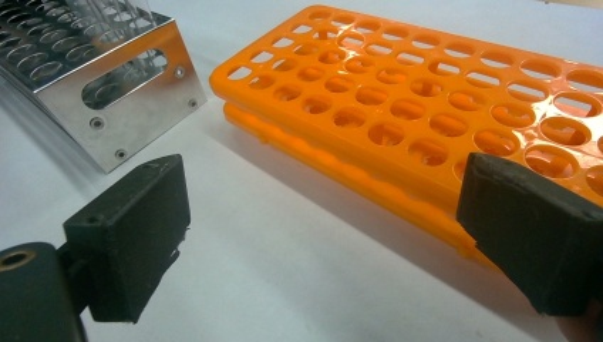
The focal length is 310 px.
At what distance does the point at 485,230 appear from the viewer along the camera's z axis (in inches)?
3.28

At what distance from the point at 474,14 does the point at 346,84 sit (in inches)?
8.78

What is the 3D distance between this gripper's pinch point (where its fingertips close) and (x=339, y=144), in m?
0.053

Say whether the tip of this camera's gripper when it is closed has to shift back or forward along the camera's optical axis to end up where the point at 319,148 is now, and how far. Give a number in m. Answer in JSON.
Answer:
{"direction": "forward", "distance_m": 0.063}

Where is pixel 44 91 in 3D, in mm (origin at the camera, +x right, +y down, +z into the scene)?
(-149, -47, 179)

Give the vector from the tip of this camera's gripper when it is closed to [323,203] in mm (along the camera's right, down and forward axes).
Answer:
(5, 11, 79)

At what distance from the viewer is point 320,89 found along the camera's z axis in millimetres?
185

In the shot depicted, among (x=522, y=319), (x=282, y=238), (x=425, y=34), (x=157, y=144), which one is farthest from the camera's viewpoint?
(x=157, y=144)

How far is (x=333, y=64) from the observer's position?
0.199 meters

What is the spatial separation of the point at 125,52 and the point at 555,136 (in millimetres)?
253

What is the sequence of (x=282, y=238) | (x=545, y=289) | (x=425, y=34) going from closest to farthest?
(x=545, y=289)
(x=282, y=238)
(x=425, y=34)

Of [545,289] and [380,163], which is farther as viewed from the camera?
[380,163]

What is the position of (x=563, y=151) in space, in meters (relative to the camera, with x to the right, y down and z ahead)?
(0.117, -0.009, 0.136)

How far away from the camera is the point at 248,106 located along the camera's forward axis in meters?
0.194

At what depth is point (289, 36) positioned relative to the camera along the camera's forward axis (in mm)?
231

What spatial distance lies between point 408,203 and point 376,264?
0.037 m

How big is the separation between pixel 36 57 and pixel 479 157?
0.264 meters

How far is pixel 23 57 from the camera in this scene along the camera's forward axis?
0.671 ft

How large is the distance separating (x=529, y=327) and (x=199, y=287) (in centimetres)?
15.9

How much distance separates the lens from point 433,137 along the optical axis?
0.487ft

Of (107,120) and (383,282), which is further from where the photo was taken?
(107,120)

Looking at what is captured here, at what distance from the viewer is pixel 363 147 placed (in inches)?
5.97

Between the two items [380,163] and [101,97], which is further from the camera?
[101,97]

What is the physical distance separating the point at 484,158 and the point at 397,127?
0.075 m

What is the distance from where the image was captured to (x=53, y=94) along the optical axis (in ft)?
0.599

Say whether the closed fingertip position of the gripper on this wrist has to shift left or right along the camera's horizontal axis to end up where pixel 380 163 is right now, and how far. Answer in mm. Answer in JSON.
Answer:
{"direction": "right", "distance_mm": 29}

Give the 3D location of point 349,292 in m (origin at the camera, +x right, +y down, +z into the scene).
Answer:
(0.025, 0.061, 0.155)
